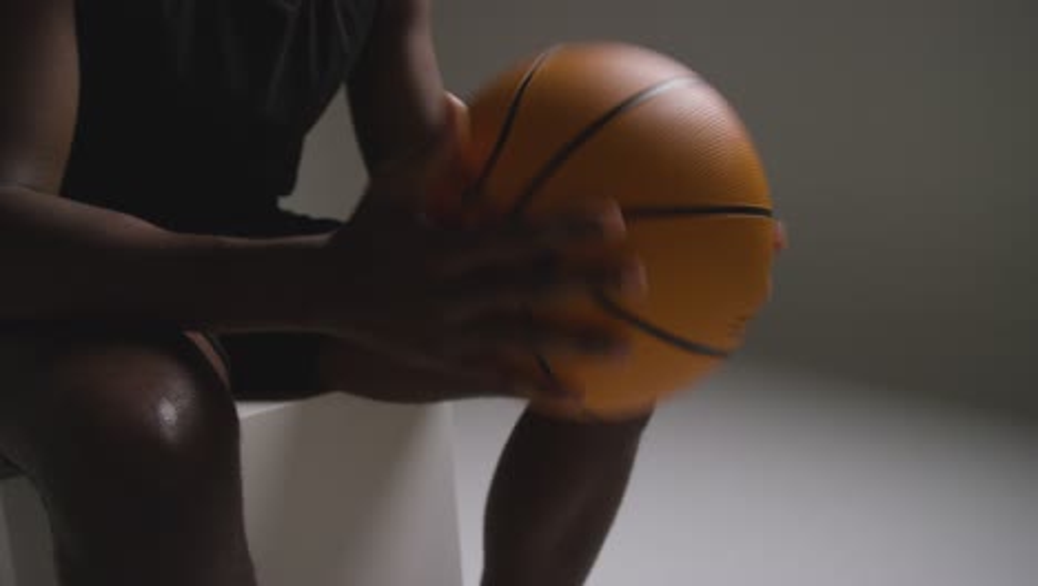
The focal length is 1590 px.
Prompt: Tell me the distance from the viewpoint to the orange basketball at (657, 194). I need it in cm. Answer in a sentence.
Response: The orange basketball at (657, 194) lies at roughly 102.9 cm from the camera.

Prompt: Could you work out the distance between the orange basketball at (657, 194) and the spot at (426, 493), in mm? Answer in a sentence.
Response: The estimated distance from the spot at (426, 493) to the orange basketball at (657, 194) is 598 mm.

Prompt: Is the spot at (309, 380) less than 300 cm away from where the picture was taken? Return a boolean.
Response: True

